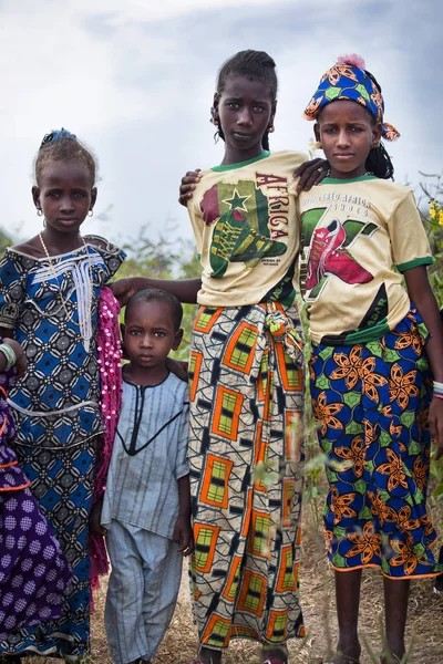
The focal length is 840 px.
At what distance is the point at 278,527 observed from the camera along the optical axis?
2994 millimetres

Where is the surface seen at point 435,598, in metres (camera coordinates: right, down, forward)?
(0.96, 1.19, 3.75)

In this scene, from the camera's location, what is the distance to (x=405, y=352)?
2.81 meters

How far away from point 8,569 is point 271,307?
1255 mm

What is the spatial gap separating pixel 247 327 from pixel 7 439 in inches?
35.9

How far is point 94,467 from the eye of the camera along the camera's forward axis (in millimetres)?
3057

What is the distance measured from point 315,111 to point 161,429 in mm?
1266

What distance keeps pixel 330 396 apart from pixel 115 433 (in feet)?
2.61

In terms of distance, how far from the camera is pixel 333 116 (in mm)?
2891

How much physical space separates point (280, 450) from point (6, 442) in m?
0.95

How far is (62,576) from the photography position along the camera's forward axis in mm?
2842

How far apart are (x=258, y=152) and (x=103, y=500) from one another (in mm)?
1396

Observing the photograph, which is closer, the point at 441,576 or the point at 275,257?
the point at 275,257

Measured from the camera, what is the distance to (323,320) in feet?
9.53

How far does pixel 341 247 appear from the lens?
9.36 ft

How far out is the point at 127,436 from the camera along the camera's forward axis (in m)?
3.07

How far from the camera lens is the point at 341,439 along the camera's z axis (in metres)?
2.89

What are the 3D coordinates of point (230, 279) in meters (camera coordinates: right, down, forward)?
(0.03, -0.19, 3.04)

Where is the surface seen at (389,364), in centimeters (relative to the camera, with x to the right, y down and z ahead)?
(56, 11, 281)
